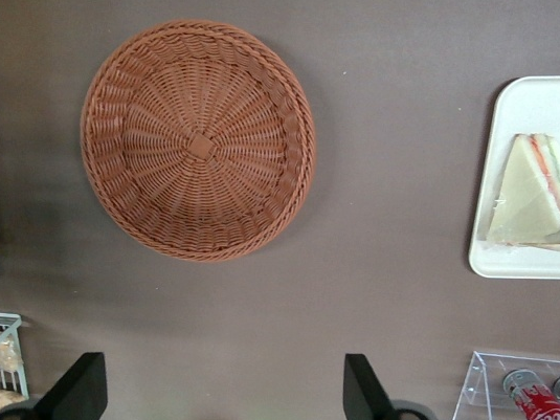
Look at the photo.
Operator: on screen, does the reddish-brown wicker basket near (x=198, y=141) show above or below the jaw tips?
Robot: Above
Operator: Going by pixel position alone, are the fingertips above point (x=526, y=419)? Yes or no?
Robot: Yes
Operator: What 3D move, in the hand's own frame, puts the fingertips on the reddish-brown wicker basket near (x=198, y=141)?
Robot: Left: 6.4 cm / up: 10.4 cm / forward: 39.3 cm
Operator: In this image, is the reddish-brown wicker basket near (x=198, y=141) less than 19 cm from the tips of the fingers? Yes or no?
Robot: No
